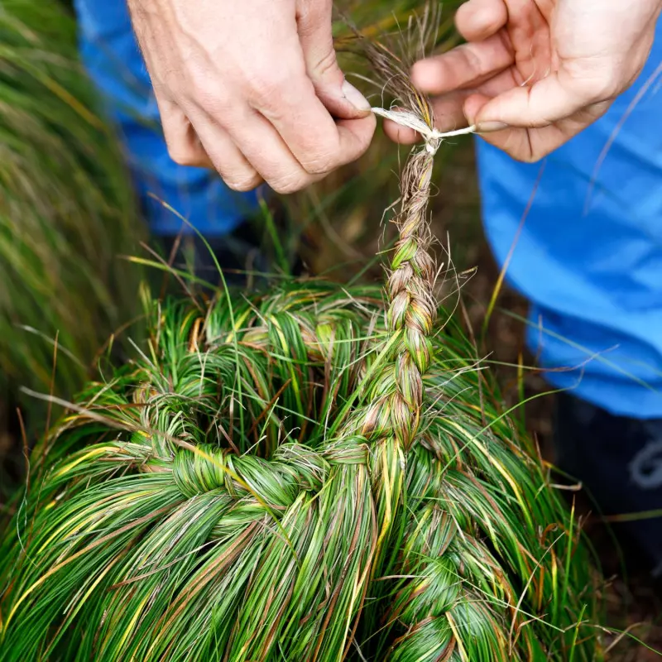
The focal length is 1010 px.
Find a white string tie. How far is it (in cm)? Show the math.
Location: (421, 127)
Opposite edges: (371, 109), (473, 132)
Span in pixels = √((473 - 371)² + (132 - 109)²) = 105 px
Physical span ≈ 5.2 cm
Distance from the camera = focal length × physical span / span in pixels = 1010 × 5.2 / 105 = 50.0 cm
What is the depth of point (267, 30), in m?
0.473
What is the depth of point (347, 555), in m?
0.471
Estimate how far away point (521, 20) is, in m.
0.572
